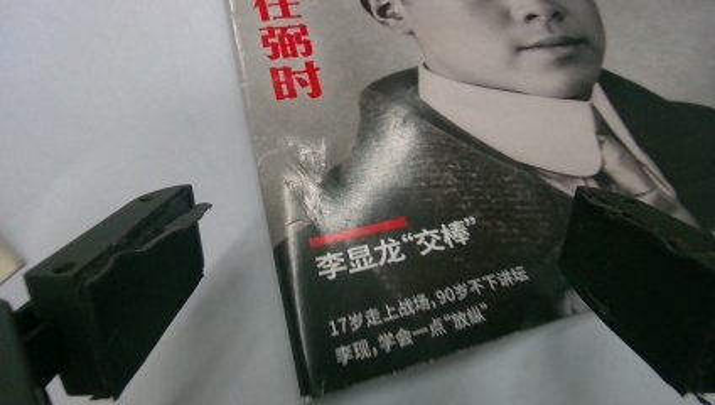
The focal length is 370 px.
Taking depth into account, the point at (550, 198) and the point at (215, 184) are 0.11 m apart.
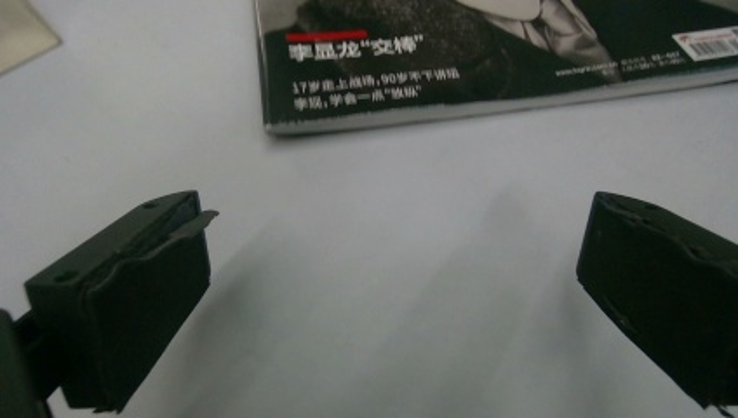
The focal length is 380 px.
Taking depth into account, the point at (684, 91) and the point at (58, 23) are 0.24 m apart.
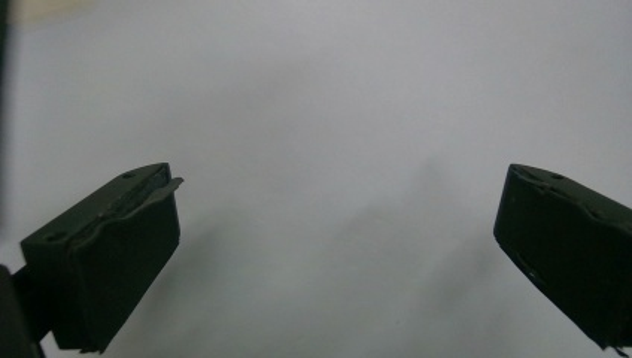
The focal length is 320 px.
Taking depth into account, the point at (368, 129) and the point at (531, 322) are 0.09 m apart.
